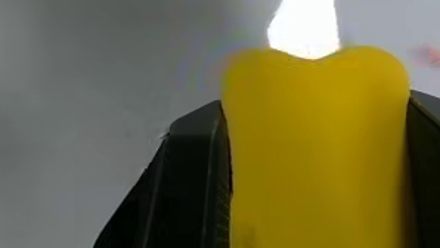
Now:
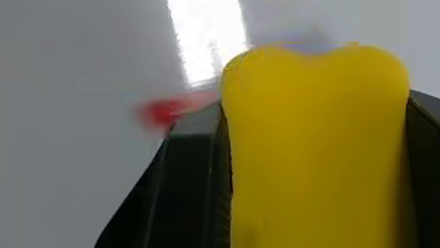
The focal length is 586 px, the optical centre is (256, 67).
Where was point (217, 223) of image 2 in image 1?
on the gripper
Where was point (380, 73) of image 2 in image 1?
moved
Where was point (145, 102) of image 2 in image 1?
hidden
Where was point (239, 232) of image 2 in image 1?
moved
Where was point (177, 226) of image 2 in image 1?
on the gripper
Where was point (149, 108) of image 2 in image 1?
hidden
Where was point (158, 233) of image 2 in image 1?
on the gripper
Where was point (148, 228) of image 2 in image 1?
on the gripper
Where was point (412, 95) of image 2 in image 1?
on the gripper
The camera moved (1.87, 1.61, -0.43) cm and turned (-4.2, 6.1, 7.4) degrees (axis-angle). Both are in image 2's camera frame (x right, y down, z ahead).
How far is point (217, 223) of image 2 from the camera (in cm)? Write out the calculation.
Match in image 1: it moves with the camera, so can't triangulate
Depth ≈ 6.7 cm
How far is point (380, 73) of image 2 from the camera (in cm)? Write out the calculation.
Match in image 1: it moved, so can't triangulate
Depth ≈ 9.3 cm
